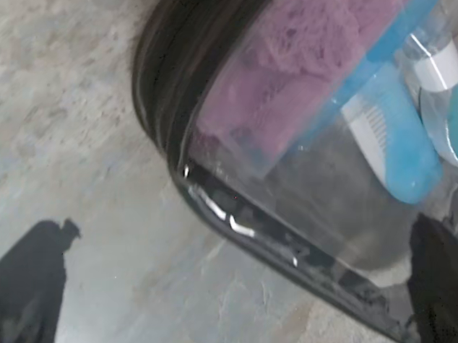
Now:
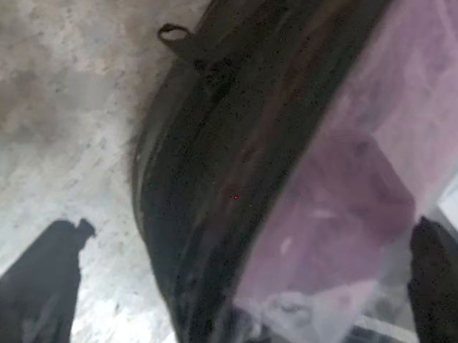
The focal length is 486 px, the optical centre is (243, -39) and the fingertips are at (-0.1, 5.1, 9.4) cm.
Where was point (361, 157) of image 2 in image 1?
[291, 38]
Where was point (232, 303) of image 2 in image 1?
[195, 122]
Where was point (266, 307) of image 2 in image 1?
[220, 133]
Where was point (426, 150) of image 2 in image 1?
[335, 43]
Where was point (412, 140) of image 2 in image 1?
[326, 33]
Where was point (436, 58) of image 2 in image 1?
out of view
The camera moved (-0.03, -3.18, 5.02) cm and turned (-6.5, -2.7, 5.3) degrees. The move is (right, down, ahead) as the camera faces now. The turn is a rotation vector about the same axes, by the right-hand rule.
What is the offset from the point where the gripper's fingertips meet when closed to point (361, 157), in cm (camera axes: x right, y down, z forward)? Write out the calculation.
Same point in image 1: (291, 38)
Lens distortion: small
Corrected for the turn = (291, 38) rotated by (6.5, 2.7, -5.3) degrees = (318, -23)
Parallax in y = -23 − 157 = -180 px
Pixels from centre = -23 − (-39) = 16 px
Depth = (focal length × move down − pixels from centre × move ahead) ÷ parallax = (486 × (-3.18) − 16 × 5.02) ÷ (-180) = (-1545.48 − 80.32) ÷ (-180) = -1625.8 ÷ (-180) = 9.0 cm
Right of the camera ≈ 2.2 cm
Down from the camera ≈ 3.4 cm
From the fingertips = (right, down, depth) − fingertips = (2.2, 3.4, 9.0) − (-0.1, 5.1, 9.4) = (2.3, -1.7, -0.4) cm
Is that point where the fingertips would close? maybe
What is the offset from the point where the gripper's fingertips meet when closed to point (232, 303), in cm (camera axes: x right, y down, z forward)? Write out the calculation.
Same point in image 1: (195, 122)
Lens distortion: small
Corrected for the turn = (195, 122) rotated by (6.5, 2.7, -5.3) degrees = (231, 65)
Parallax in y = 65 − 303 = -238 px
Pixels from centre = 65 − (-39) = 104 px
Depth = (focal length × move down − pixels from centre × move ahead) ÷ parallax = (486 × (-3.18) − 104 × 5.02) ÷ (-238) = (-1545.48 − 522.08) ÷ (-238) = -2067.56 ÷ (-238) = 8.7 cm
Right of the camera ≈ -0.2 cm
Down from the camera ≈ 5.7 cm
From the fingertips = (right, down, depth) − fingertips = (-0.2, 5.7, 8.7) − (-0.1, 5.1, 9.4) = (-0.1, 0.6, -0.7) cm
Is that point where the fingertips would close? yes
